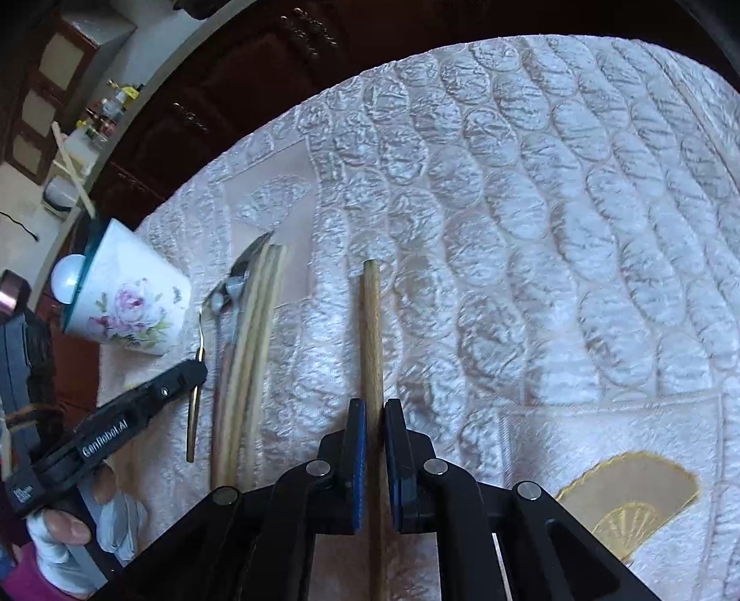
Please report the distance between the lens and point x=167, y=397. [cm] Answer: 15.4
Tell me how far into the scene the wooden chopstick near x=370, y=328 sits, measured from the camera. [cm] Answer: 14.3
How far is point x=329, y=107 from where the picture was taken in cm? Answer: 18.9
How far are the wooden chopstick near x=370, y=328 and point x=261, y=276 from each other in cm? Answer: 9.7
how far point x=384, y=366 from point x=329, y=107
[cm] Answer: 18.6
